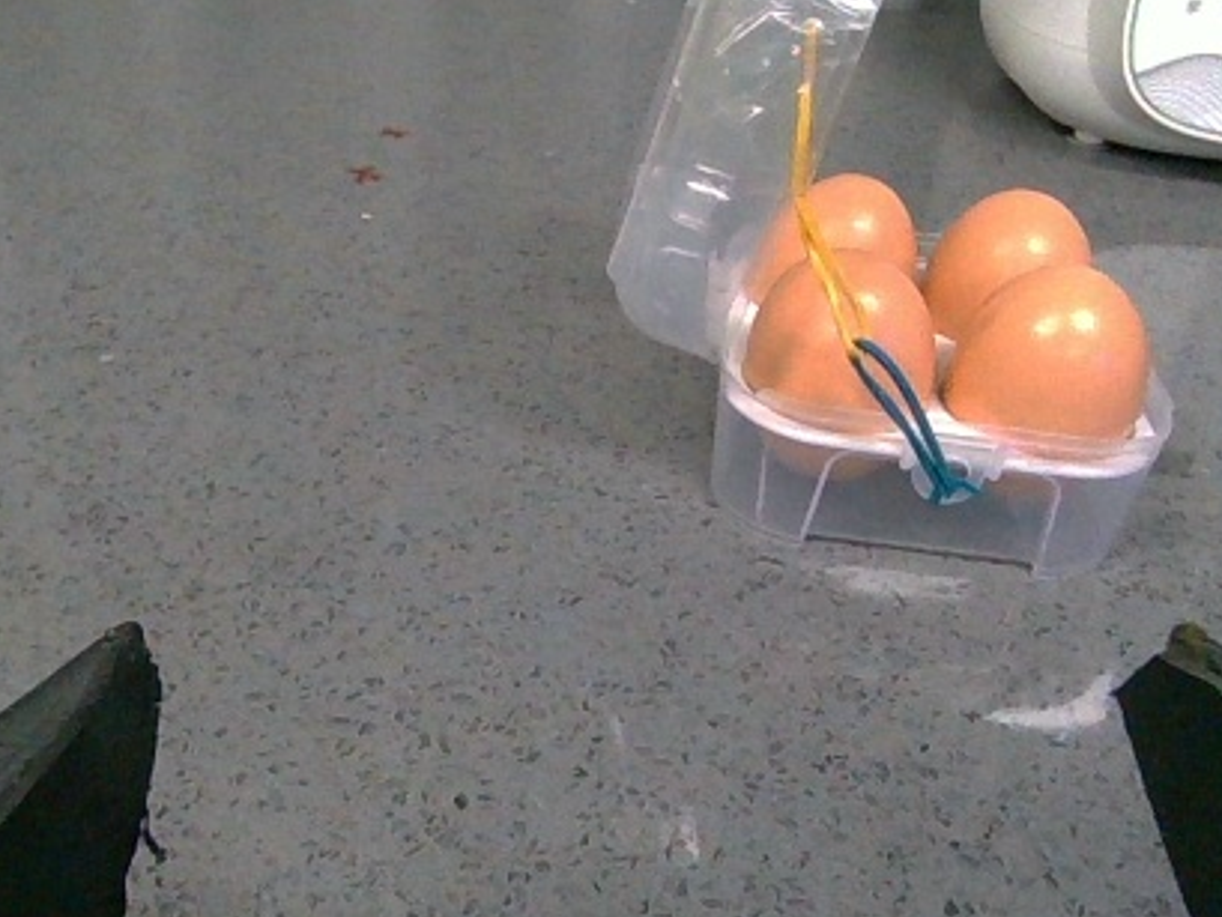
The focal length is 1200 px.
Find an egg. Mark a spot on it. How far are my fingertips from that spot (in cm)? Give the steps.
Where the fingertips would meet: at (640, 669), depth ≈ 10.2 cm
Egg: at (1053, 353), depth ≈ 25.1 cm
Ahead = object depth - fingertip depth = 25.1 - 10.2 = 14.9 cm
Right of the fingertips ≈ 10.1 cm
Down from the fingertips ≈ -3.5 cm
Total distance = √(ahead² + right² + down²) = √(14.9² + 10.1² + (-3.5)²) = 18.3 cm
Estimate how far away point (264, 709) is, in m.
0.226
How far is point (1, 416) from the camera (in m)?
0.304
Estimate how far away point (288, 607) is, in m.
0.250
